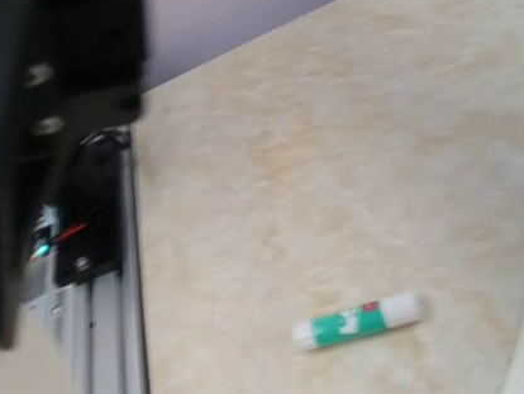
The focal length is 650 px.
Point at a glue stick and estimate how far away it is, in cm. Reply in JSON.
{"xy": [358, 321], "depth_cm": 39.7}
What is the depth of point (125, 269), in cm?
55.9
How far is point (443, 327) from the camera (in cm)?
38.2
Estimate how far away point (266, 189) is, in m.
0.553
